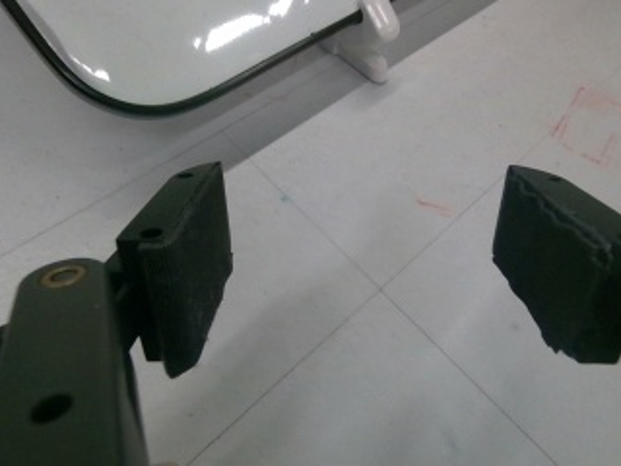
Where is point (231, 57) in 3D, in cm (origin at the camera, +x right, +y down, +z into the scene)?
(-2.7, -6.1, 14.7)

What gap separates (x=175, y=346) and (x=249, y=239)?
0.232ft

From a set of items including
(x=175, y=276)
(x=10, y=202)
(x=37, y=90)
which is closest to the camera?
(x=175, y=276)

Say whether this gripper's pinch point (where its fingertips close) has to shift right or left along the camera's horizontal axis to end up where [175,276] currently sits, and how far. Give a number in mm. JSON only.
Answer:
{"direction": "left", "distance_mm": 37}

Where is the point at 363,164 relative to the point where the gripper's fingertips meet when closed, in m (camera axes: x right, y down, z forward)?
(0.010, -0.023, 0.064)

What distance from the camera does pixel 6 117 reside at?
18.0 cm

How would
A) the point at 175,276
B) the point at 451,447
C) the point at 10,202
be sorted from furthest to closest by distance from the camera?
1. the point at 10,202
2. the point at 451,447
3. the point at 175,276

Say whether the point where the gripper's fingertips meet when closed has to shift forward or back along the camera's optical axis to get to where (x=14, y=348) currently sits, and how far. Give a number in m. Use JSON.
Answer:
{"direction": "back", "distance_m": 0.045}

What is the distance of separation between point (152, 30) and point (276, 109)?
2.43 inches

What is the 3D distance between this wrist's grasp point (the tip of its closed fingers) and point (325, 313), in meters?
0.046

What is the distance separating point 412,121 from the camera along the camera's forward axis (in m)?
0.183

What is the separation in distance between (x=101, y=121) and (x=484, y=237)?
162 millimetres

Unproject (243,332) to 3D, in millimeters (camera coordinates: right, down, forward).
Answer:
(-21, 32, 136)

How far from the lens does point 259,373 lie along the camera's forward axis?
0.130 metres

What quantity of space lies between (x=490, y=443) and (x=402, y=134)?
121 mm

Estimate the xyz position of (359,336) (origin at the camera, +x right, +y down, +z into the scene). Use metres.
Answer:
(0.016, 0.034, 0.136)

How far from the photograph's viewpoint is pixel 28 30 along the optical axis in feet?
0.404

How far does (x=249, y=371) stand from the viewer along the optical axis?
0.130 m

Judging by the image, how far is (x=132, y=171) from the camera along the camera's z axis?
167 mm

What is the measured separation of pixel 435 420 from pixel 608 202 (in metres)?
0.118

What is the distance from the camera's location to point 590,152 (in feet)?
0.589

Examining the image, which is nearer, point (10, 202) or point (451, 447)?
point (451, 447)

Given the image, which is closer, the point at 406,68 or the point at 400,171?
the point at 400,171

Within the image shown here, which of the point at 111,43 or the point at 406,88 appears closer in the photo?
the point at 111,43

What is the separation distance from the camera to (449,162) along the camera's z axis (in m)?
0.173

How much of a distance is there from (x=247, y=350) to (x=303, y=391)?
0.071ft

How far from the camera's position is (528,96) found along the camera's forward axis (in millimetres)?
195
